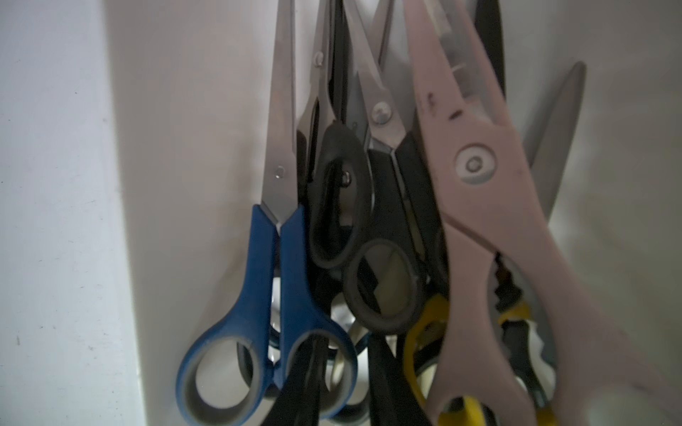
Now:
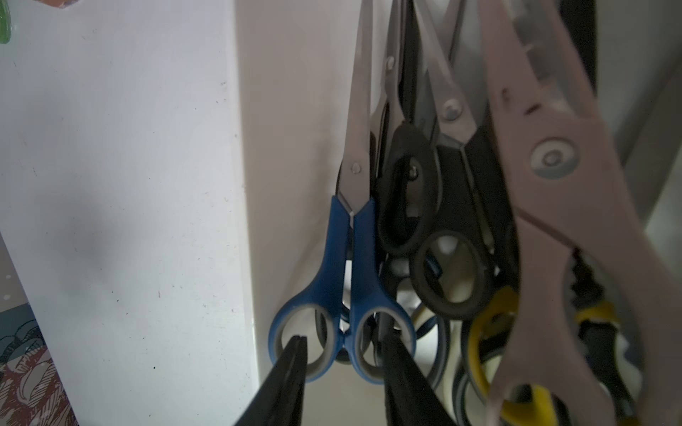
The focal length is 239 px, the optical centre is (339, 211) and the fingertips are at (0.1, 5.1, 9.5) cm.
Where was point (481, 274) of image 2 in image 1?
[414, 284]
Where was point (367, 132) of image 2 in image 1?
[292, 131]
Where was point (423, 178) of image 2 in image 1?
[356, 183]
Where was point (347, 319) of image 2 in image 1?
[277, 346]
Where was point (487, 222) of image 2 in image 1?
[418, 230]
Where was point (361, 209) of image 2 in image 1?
[289, 219]
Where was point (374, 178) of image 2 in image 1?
[304, 183]
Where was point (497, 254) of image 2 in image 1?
[428, 262]
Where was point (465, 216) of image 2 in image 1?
[397, 224]
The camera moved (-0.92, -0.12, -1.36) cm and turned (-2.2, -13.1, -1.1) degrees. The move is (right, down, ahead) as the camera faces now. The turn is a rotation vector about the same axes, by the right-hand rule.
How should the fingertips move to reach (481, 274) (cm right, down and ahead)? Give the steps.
In image 1: (414, 284)
Lens distortion: small
With the camera's turn undone = (414, 284) rotated by (2.2, 13.1, 1.1) degrees = (477, 283)
Disparity in y = 283 − 274 = 9 px, too small to triangulate
Depth ≈ 8.4 cm
Right of the camera = (x − centre x) × depth ÷ focal length = (481 − 339) × 8.4 ÷ 239 = 5.0 cm
Down from the camera = (y − centre y) × depth ÷ focal length = (274 − 211) × 8.4 ÷ 239 = 2.2 cm
Offset = (right, down, depth) − fingertips = (5.0, 2.2, 8.4) − (0.1, 5.1, 9.5) = (4.9, -2.9, -1.1) cm
Between the fingers? no
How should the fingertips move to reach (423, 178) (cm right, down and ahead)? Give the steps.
In image 1: (356, 183)
Lens distortion: small
With the camera's turn undone = (356, 183) rotated by (2.2, 13.1, 1.1) degrees = (414, 173)
Disparity in x = 414 − 423 = -9 px, too small to triangulate
Depth ≈ 9.2 cm
Right of the camera = (x − centre x) × depth ÷ focal length = (423 − 339) × 9.2 ÷ 239 = 3.2 cm
Down from the camera = (y − centre y) × depth ÷ focal length = (178 − 211) × 9.2 ÷ 239 = -1.3 cm
Offset = (right, down, depth) − fingertips = (3.2, -1.3, 9.2) − (0.1, 5.1, 9.5) = (3.1, -6.4, -0.3) cm
Between the fingers? no
